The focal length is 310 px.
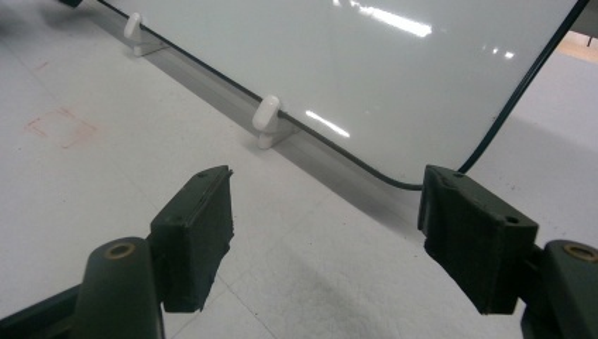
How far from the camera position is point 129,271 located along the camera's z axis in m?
0.06

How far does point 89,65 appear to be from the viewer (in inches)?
10.47

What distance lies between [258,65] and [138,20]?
14.1 centimetres

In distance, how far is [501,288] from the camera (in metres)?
0.07

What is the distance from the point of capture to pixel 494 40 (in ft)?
0.45

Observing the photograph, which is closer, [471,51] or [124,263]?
[124,263]

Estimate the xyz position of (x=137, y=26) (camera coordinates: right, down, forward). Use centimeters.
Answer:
(-13.8, -12.3, 26.1)

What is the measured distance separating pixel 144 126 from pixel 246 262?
0.13 meters

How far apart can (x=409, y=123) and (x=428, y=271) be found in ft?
0.25

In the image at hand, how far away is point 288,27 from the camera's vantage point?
18.9cm

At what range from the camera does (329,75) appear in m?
0.18

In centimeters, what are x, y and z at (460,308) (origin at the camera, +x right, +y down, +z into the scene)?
(7.8, 6.7, 14.6)

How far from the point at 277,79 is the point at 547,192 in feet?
0.61

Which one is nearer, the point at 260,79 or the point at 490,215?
the point at 490,215

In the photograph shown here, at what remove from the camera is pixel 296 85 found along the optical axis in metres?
0.19

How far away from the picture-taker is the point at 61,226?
0.16 m

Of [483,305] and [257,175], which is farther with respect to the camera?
[257,175]

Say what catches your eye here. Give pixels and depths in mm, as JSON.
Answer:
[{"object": "faint reddish stain", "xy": [62, 127], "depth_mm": 214}, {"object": "worktop", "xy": [98, 184], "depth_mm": 183}]
